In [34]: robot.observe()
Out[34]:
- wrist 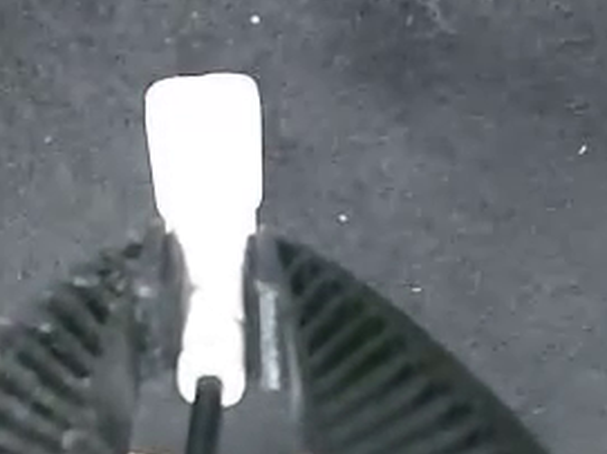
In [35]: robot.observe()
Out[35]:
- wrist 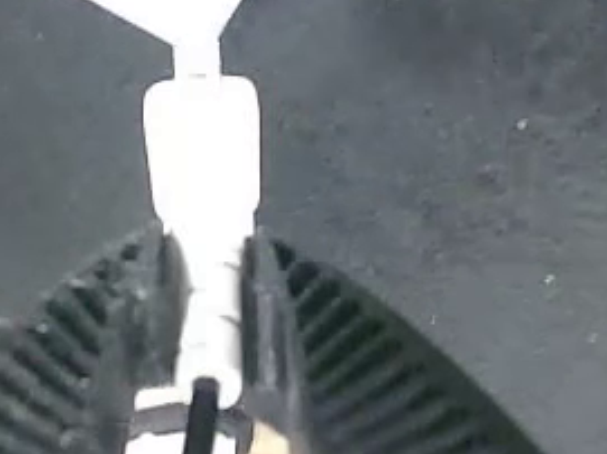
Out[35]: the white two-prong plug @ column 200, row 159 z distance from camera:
13 centimetres
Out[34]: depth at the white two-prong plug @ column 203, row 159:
13 centimetres
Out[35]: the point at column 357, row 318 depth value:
12 centimetres
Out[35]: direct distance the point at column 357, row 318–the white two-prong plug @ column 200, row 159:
3 centimetres
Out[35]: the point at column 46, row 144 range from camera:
20 centimetres
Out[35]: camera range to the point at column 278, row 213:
21 centimetres
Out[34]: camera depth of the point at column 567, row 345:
21 centimetres
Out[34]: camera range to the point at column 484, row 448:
10 centimetres
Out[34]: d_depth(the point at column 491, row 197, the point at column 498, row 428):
9 centimetres
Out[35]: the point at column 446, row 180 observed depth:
20 centimetres
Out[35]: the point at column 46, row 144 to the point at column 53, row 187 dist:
1 centimetre
